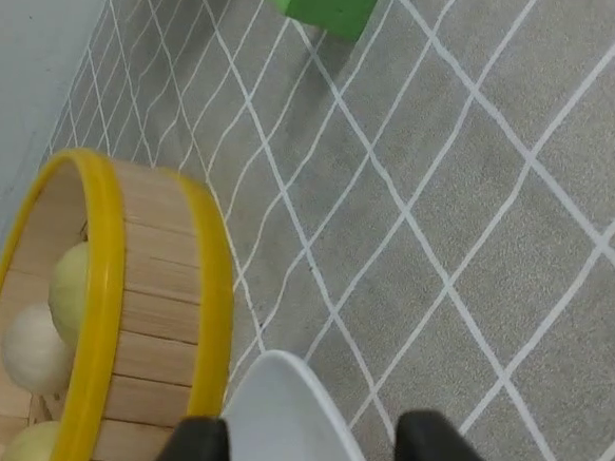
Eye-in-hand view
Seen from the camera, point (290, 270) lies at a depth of 0.40 meters.
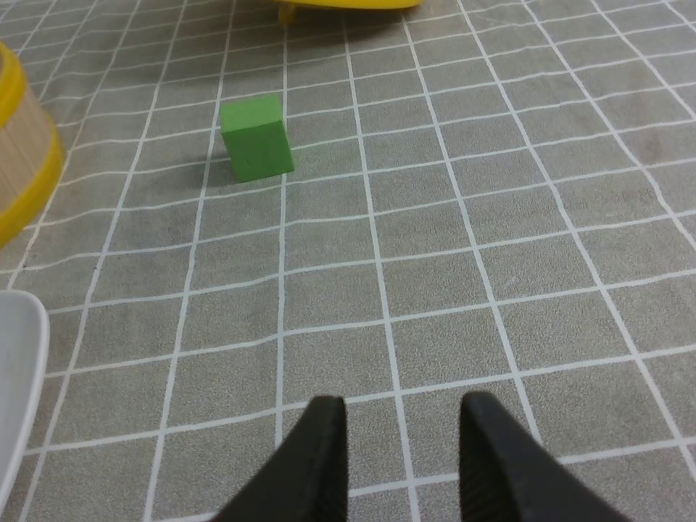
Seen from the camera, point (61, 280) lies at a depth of 0.35 meters.
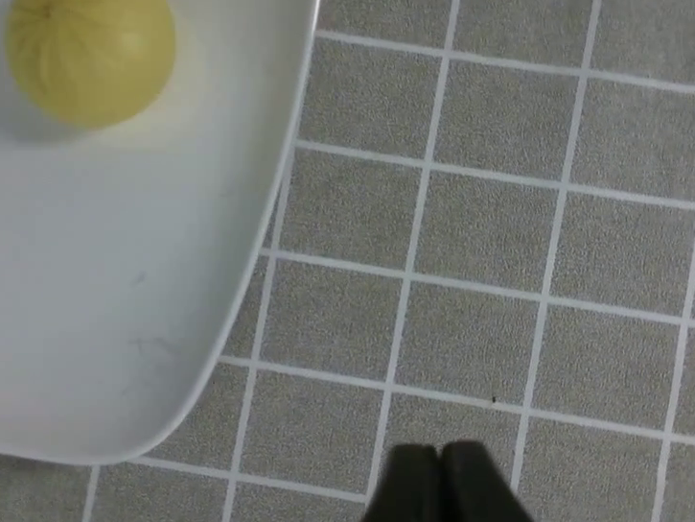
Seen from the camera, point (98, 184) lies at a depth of 0.31 meters.
